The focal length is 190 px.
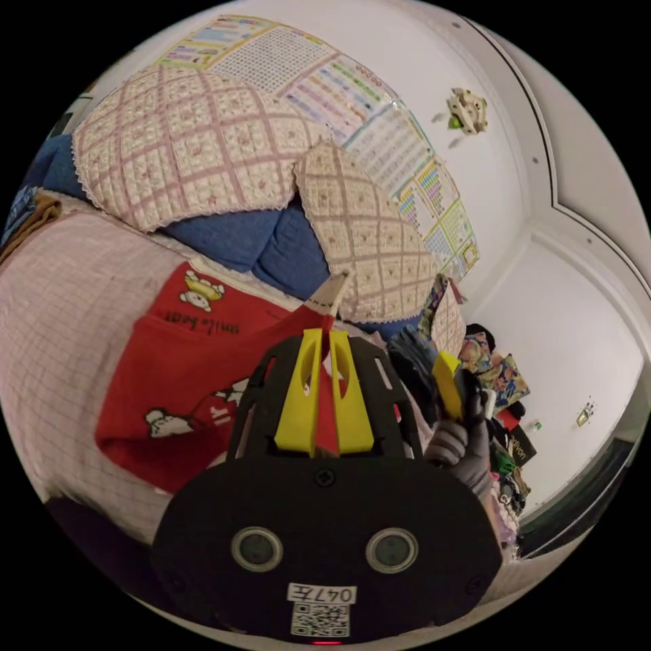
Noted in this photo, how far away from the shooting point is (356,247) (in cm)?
76.9

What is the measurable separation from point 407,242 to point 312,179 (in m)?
0.59

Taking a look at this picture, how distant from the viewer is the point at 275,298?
630 mm

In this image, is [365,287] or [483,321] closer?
[365,287]

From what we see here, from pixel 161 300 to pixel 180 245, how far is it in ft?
1.09

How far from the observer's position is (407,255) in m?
0.95

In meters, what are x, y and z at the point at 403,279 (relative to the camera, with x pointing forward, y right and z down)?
(0.994, 0.428, -0.279)

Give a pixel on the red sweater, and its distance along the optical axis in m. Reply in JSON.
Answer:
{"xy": [176, 380], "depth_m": 0.222}

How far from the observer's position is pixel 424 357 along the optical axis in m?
0.76

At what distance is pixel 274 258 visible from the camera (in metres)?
0.68

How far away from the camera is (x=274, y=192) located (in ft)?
1.83

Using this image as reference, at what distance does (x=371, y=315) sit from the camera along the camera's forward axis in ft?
3.07

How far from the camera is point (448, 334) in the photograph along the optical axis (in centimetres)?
153.9

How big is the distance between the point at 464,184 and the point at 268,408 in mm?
2123

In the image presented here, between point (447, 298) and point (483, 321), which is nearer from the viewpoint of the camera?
point (447, 298)

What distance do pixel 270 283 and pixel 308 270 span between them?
0.16 m

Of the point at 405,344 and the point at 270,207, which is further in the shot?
the point at 405,344

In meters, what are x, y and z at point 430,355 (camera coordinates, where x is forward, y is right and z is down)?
(0.736, 0.441, 0.110)

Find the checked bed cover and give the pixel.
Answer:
(61, 319)
